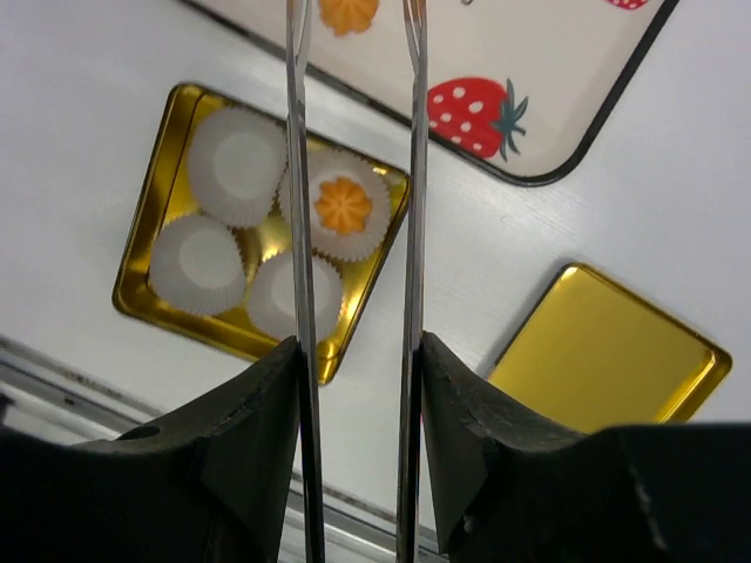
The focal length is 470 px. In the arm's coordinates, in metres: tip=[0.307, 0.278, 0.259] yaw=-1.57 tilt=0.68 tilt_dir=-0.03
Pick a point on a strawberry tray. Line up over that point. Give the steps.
Strawberry tray: pixel (530, 75)
Going straight down, the gripper lands at: (365, 259)
Gap right in the picture ≈ 0.124 m
Gap up in the picture ≈ 0.133 m
Picture right, in the arm's axes = (cos(yaw), sin(yaw)) = (cos(-1.57), sin(-1.57)) = (0.001, -1.000)
Picture up, in the arm's axes = (-sin(yaw), cos(yaw)) = (1.000, 0.001)
Move = gap right · picture right + gap up · picture up = 0.124 · (0.001, -1.000) + 0.133 · (1.000, 0.001) = (0.133, -0.124) m
Goal = tip + move = (0.307, 0.278) + (0.133, -0.124) = (0.440, 0.154) m
Distance to move = √(0.133² + (-0.124)²) = 0.182 m
Lined up to begin with (within 0.02 m)? 0.182 ≥ 0.02, so no
